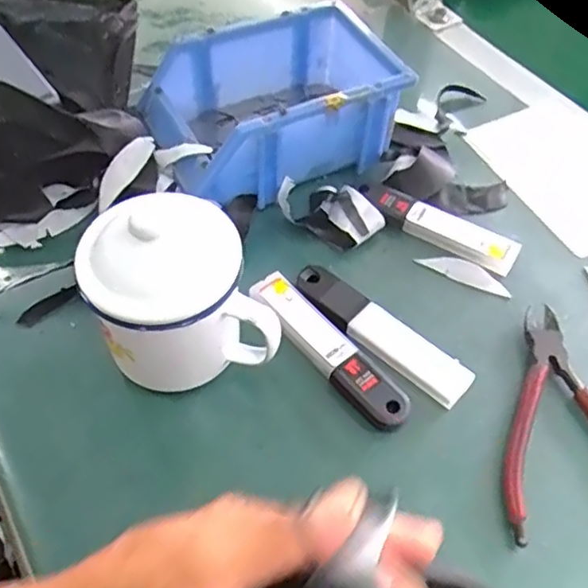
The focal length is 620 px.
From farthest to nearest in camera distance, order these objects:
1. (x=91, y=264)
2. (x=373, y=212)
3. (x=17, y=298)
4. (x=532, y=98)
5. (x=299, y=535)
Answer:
1. (x=532, y=98)
2. (x=373, y=212)
3. (x=17, y=298)
4. (x=91, y=264)
5. (x=299, y=535)

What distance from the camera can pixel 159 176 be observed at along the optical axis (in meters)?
0.443

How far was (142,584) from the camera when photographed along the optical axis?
0.198 meters

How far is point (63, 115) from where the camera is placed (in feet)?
1.580

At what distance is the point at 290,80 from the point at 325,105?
0.136 metres

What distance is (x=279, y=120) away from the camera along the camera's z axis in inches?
16.26

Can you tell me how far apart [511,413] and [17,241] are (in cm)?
35.1

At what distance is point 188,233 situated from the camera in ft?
1.031

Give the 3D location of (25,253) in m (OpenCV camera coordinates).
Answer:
(-0.190, -0.029, 0.435)

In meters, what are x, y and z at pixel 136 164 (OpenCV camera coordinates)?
(-0.112, -0.092, 0.439)

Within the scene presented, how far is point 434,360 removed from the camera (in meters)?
0.388

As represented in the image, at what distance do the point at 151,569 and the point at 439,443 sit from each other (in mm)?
204

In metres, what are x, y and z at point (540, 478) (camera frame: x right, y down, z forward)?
(0.137, 0.103, 0.344)

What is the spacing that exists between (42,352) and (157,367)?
0.097m

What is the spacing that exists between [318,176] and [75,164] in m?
0.182

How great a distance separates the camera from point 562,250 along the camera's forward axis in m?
0.452

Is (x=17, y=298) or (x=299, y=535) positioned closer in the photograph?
(x=299, y=535)

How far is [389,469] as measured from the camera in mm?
348

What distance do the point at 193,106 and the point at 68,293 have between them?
0.192m

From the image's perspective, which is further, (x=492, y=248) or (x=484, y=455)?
(x=492, y=248)

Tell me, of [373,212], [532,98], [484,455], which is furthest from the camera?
[532,98]

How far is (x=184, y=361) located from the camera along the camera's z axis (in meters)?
0.339

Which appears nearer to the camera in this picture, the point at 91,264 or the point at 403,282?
the point at 91,264
